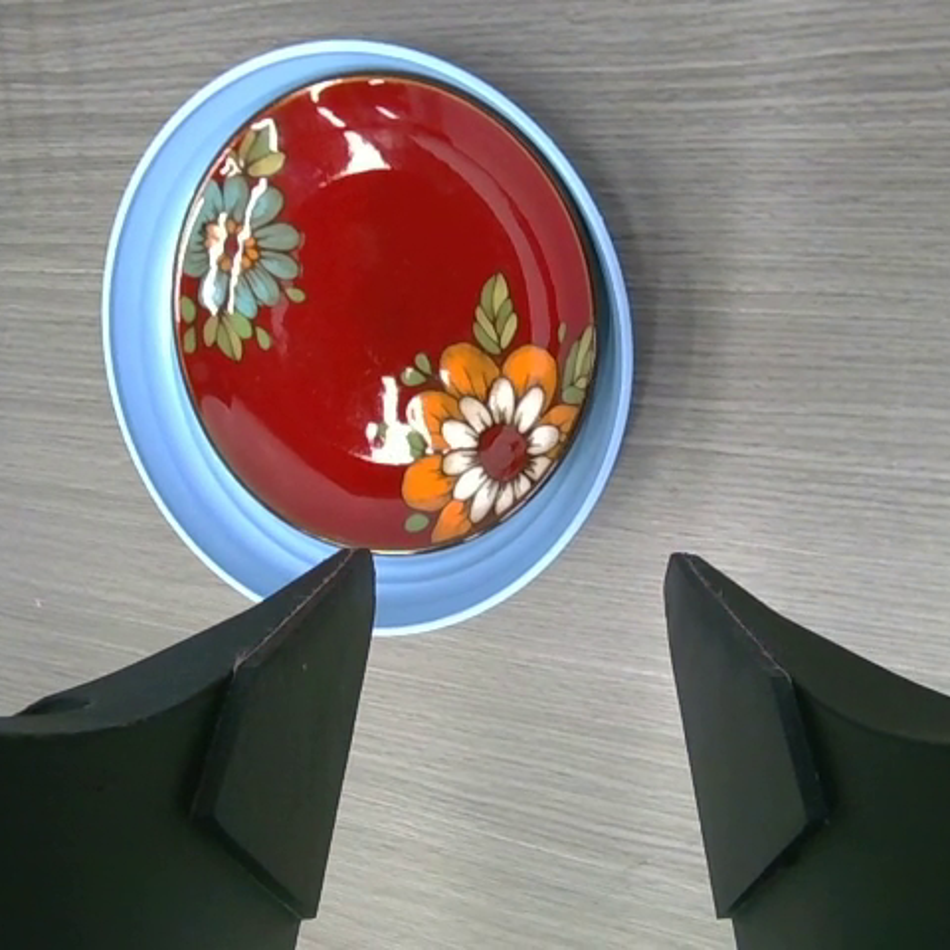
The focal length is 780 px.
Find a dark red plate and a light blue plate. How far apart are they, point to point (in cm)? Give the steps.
Dark red plate: at (388, 337), depth: about 26.7 cm
Light blue plate: at (436, 588), depth: about 27.6 cm
Difference across the image: about 8.9 cm
Depth difference = 27.6 - 26.7 = 0.9 cm
Total distance = sqrt(difference across the image^2 + depth difference^2) = sqrt(8.9^2 + 0.9^2) = 8.9 cm
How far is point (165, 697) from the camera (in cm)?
7.6
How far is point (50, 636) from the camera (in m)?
0.37
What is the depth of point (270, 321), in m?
0.28
